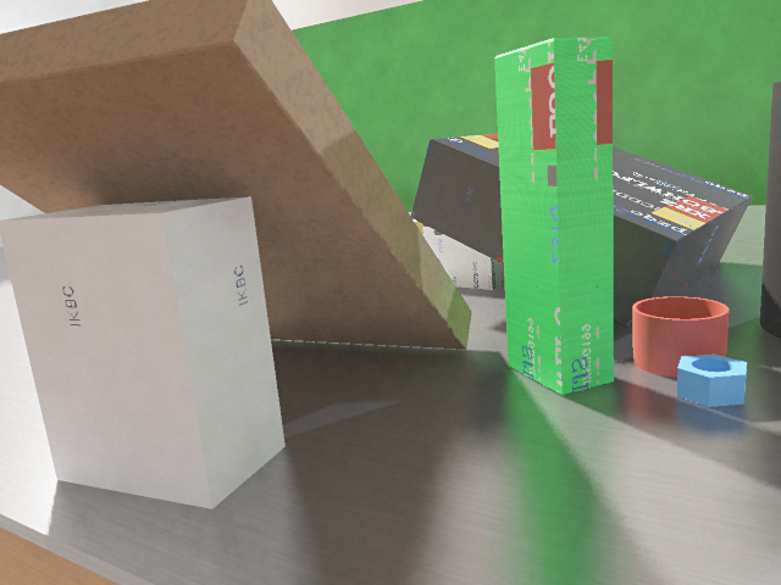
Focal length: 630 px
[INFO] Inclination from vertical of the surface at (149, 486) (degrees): 0
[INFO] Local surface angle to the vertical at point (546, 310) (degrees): 0
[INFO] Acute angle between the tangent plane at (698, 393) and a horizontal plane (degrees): 90
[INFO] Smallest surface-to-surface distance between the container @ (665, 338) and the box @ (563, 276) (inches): 0.7
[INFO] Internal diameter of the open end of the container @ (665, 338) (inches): 1.2
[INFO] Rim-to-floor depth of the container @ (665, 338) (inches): 0.6
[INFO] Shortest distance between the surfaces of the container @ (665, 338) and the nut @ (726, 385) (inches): 0.2
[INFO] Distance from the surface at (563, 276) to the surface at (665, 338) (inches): 1.9
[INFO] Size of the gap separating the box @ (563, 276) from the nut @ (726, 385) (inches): 0.8
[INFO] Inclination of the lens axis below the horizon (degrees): 13
